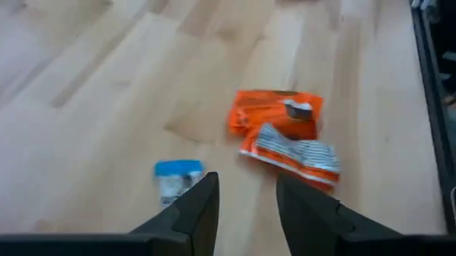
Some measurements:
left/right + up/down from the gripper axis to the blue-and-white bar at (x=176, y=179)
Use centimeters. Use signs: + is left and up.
4, -3
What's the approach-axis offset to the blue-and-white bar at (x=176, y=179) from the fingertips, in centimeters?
6
